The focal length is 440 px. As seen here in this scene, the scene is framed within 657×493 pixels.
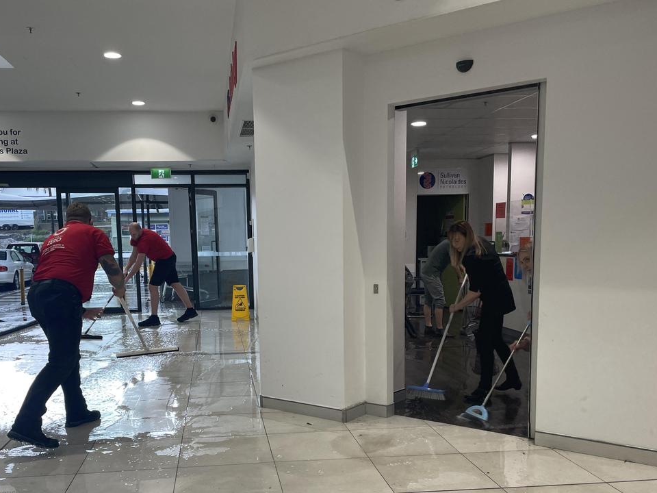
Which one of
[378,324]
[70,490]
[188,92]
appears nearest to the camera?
[70,490]

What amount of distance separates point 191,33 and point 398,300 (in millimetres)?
3047

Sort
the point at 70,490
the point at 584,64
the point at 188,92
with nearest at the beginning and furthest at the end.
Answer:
the point at 70,490, the point at 584,64, the point at 188,92

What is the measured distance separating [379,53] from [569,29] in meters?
1.18

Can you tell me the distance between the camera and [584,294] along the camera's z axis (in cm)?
288

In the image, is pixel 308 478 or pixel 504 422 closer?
pixel 308 478

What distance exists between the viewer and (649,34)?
2.67 metres

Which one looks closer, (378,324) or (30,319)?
(378,324)

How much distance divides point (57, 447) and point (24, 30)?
3.51 meters

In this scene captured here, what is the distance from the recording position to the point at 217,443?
9.64 feet

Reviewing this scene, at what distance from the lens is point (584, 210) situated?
2.85m

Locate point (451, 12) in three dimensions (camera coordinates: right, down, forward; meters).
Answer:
(0.72, -1.39, 2.70)

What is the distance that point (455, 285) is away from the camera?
8.29m

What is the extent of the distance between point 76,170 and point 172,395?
5199mm

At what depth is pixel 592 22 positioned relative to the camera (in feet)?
9.05

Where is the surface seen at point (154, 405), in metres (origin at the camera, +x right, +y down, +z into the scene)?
(-1.46, 1.33, 3.56)

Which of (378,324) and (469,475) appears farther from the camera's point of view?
(378,324)

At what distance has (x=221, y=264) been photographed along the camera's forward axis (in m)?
8.01

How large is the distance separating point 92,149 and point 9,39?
8.80ft

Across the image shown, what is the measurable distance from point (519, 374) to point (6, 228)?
1238cm

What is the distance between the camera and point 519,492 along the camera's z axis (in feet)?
8.15

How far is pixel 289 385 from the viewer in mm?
3464

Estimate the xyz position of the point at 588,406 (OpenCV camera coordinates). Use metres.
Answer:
(1.60, 0.99, 2.91)
